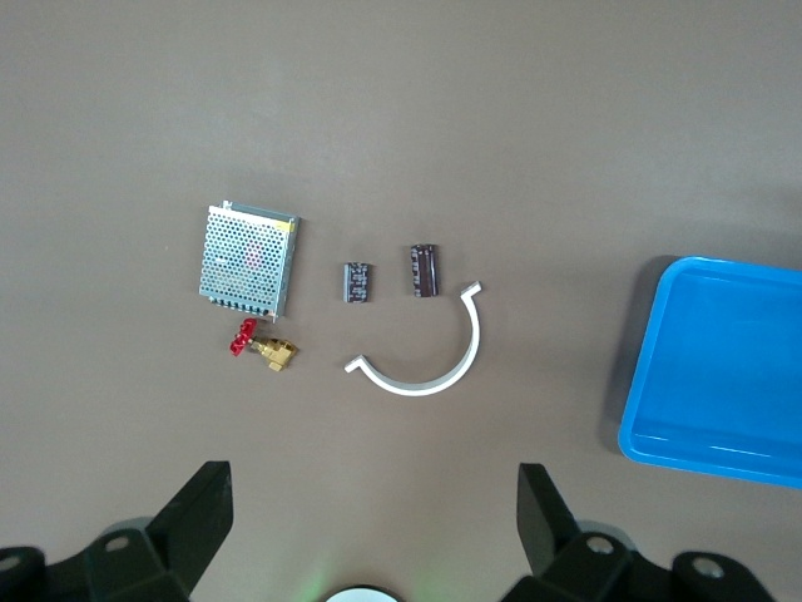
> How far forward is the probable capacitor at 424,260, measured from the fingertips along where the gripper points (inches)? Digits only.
16.7
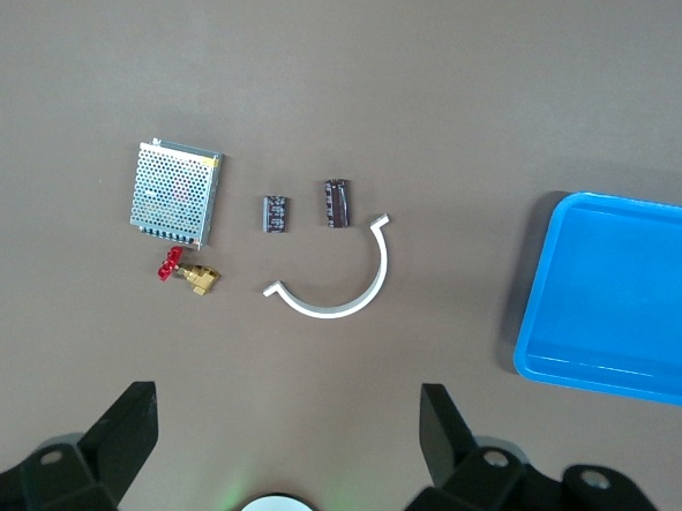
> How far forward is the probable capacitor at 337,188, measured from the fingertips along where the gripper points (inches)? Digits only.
16.8
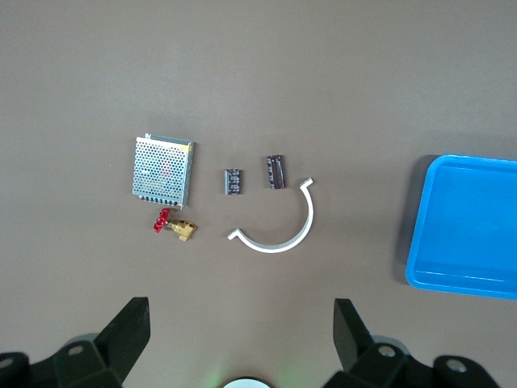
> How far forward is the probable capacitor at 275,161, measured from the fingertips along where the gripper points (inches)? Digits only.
16.9
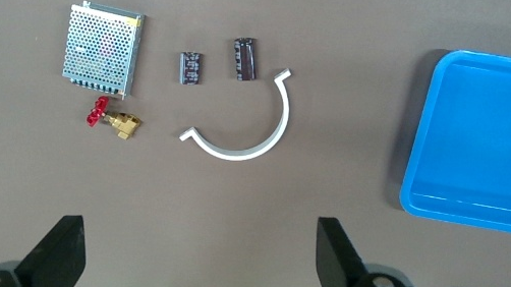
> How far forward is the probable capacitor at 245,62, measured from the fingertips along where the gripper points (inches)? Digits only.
16.9
